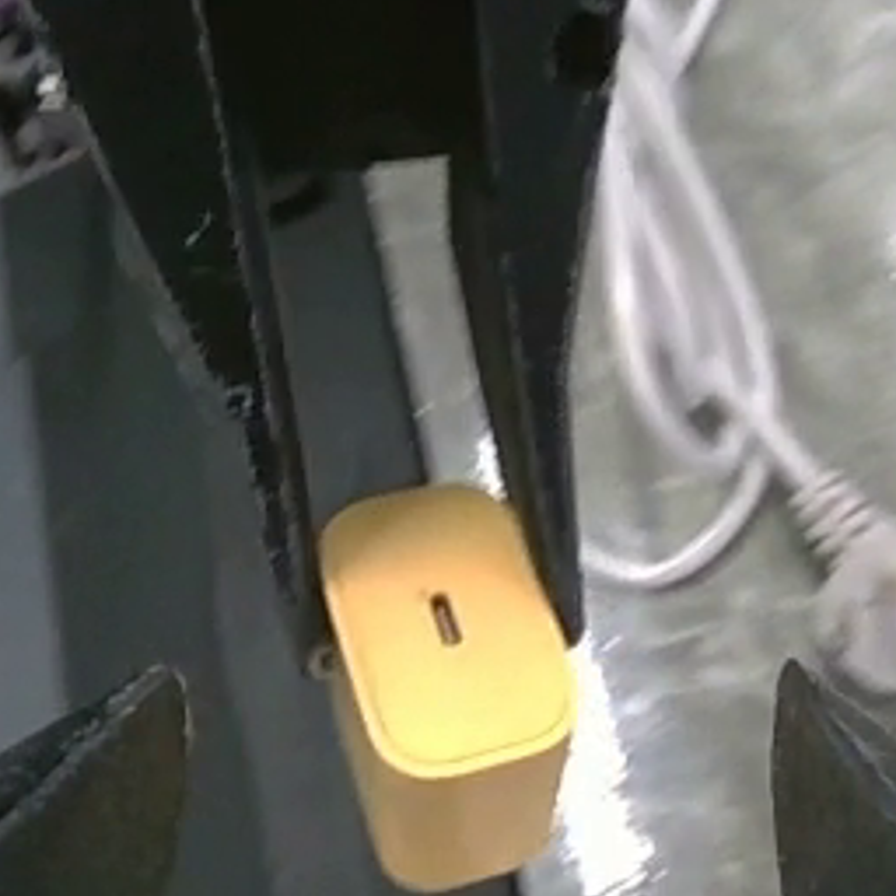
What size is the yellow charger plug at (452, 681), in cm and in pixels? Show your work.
Actual size ≈ 5.3 cm
Opposite edges: (421, 492), (485, 875)
Apparent size = √((485 - 421)² + (875 - 492)²) = 388 px
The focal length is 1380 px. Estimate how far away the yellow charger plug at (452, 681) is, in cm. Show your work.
Distance = focal length × actual size / apparent size = 1380 × 5.3 / 388 = 18.9 cm
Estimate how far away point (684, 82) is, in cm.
40.5
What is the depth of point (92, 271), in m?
0.443
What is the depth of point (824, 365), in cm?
36.5
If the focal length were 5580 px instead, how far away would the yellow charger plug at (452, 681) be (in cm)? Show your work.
Distance = focal length × actual size / apparent size = 5580 × 5.3 / 388 = 76.2 cm
